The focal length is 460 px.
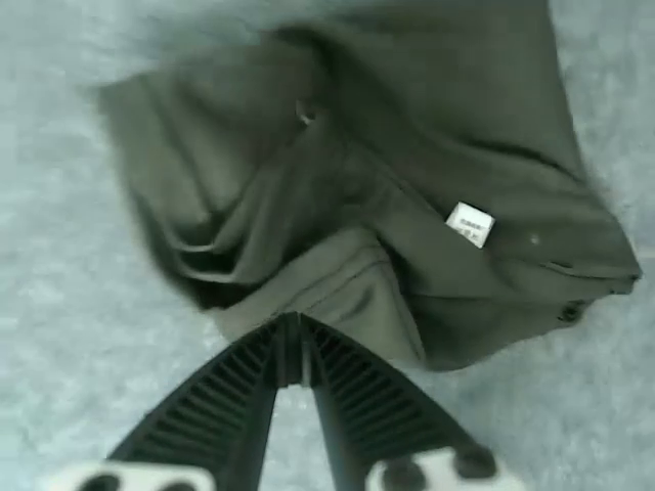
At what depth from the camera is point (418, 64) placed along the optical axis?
168mm

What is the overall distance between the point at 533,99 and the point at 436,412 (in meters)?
0.13

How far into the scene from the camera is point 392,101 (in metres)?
0.17

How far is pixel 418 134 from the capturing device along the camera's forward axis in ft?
0.57

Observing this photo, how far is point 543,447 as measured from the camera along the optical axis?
0.23m

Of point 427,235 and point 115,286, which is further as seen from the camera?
point 115,286

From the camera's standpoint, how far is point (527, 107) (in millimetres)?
168

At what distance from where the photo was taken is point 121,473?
0.239ft

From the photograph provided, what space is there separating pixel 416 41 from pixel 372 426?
5.35 inches

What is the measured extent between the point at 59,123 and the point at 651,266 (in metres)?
0.27

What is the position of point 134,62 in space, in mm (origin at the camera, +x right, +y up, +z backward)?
(-79, 76, -192)

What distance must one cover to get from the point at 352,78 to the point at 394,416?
12.6 centimetres

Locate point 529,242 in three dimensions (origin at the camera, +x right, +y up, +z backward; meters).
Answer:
(0.078, 0.001, -0.177)

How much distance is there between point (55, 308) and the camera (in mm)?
217

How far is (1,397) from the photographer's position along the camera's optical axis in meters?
0.23

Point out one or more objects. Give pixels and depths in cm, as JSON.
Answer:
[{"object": "small white tag", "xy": [470, 224], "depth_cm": 17.5}, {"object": "grey table", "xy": [61, 339], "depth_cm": 22.1}, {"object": "shirt", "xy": [409, 184], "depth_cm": 17.9}]

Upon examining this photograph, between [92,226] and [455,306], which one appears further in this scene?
[92,226]

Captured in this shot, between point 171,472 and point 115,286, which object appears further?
point 115,286
